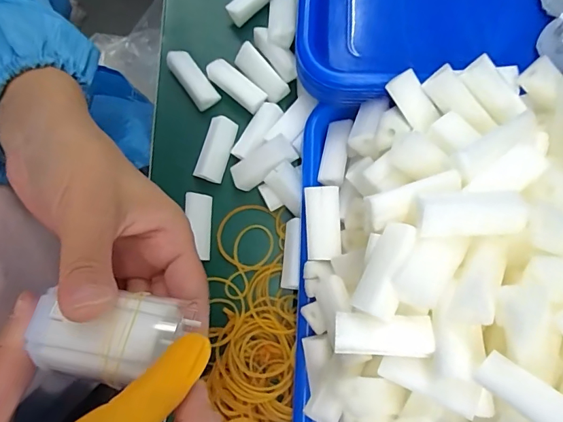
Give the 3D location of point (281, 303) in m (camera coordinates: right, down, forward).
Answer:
(0.000, 0.062, 0.290)

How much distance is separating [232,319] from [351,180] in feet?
0.403

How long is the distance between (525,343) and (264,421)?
6.42 inches

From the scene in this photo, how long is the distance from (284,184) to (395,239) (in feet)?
0.323

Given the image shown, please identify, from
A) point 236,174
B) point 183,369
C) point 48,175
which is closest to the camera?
point 183,369

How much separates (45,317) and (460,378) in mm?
179

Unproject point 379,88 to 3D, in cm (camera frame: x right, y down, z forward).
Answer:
(5.9, -7.4, 26.1)

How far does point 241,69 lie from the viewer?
32.0 cm

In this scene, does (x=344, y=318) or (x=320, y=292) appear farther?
(x=320, y=292)

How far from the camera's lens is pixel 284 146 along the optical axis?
0.943ft

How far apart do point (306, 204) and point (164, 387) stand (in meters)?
0.142

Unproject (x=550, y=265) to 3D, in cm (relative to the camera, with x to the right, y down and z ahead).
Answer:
(11.6, 2.3, 18.5)

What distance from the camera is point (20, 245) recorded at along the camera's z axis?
0.830 ft

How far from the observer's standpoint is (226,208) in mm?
308

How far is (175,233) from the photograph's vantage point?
22.1 cm

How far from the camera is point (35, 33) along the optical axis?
0.810 ft

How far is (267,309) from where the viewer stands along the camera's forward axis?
28.9 centimetres

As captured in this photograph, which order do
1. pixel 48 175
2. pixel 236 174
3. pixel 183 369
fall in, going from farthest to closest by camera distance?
pixel 236 174
pixel 48 175
pixel 183 369

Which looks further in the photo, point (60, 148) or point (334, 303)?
point (334, 303)

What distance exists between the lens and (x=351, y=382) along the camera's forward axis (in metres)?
0.206

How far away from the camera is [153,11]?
0.733 m

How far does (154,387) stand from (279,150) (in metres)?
0.174

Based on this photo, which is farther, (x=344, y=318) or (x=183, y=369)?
(x=344, y=318)
